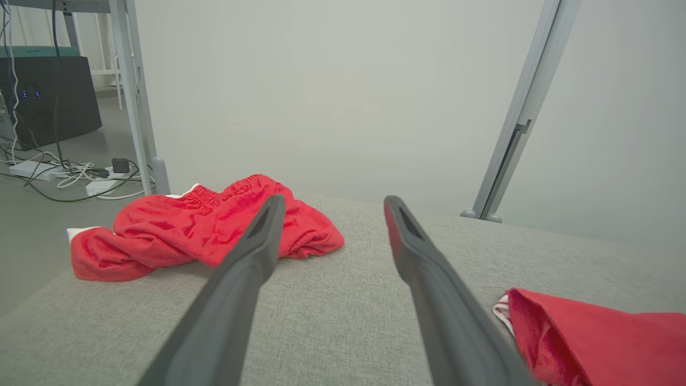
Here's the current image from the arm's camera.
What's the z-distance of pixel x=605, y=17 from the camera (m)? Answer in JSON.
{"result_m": 0.506}
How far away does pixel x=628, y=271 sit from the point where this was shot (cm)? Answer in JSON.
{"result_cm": 33.3}
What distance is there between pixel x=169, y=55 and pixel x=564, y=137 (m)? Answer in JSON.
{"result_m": 1.025}
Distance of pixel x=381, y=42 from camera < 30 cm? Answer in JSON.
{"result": false}
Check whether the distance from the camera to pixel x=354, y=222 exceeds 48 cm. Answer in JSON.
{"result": false}
